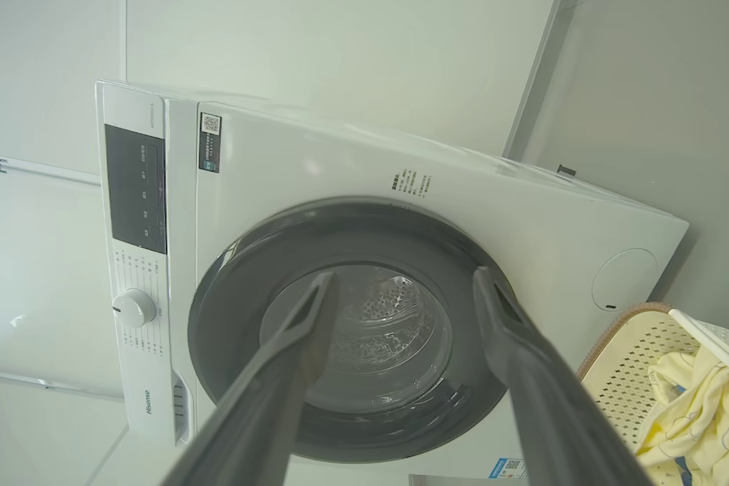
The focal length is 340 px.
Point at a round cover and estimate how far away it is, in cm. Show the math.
Location: (623, 279)
Endpoints: (592, 296), (657, 264)
Apparent size = √((657 − 592)² + (296 − 264)²) = 72 px
Physical size ≈ 11.0 cm
Distance = focal length × physical size / apparent size = 340 × 11.0 / 72 = 51.9 cm
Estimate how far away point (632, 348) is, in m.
0.47
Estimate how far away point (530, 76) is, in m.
1.02
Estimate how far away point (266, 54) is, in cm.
93.5
